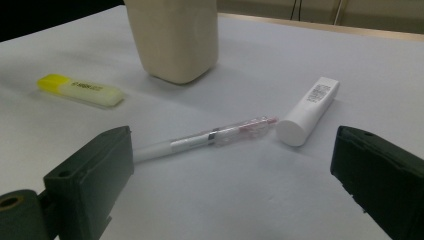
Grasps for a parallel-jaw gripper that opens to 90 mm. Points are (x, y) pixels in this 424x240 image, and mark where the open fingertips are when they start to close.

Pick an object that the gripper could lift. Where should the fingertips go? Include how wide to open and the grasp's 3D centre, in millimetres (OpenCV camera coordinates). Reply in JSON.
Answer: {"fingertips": [[288, 105], [335, 123]], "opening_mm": 43, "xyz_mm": [91, -6, 198]}

